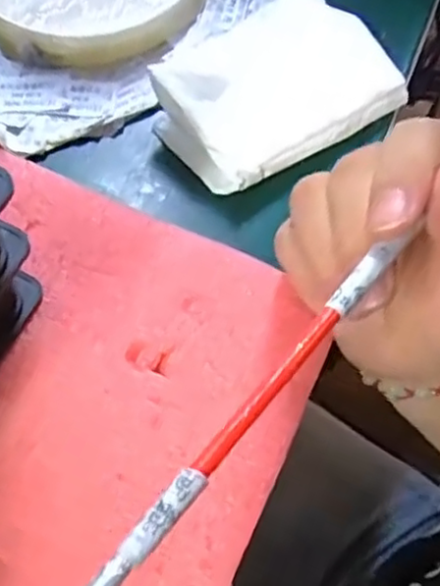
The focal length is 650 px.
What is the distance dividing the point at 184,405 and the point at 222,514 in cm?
4.1

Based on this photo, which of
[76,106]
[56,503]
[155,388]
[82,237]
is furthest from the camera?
[76,106]

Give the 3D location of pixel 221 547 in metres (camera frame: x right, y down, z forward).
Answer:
(0.000, 0.087, 0.219)

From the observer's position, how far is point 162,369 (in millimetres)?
247

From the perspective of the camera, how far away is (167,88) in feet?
0.944

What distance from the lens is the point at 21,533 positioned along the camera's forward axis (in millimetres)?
210

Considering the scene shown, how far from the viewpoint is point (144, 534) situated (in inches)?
5.29

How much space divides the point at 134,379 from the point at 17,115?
148 mm

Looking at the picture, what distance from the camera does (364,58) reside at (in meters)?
0.321

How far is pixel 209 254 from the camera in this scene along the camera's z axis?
10.53 inches

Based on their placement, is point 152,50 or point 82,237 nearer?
point 82,237

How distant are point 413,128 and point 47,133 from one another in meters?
0.171

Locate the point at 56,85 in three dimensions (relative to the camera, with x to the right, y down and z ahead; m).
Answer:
(-0.080, -0.101, 0.315)

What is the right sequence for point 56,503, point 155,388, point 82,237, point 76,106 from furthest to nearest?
1. point 76,106
2. point 82,237
3. point 155,388
4. point 56,503

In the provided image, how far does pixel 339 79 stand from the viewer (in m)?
0.317

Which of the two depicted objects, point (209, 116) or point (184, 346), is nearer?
point (184, 346)

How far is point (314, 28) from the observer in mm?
326

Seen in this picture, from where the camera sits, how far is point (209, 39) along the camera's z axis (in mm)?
336

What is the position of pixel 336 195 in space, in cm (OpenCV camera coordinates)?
(3.4, -2.9, 20.9)

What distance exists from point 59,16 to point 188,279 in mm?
162

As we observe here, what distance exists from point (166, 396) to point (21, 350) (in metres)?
0.059

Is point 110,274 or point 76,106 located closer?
point 110,274

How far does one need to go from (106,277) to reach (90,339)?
2.7 cm
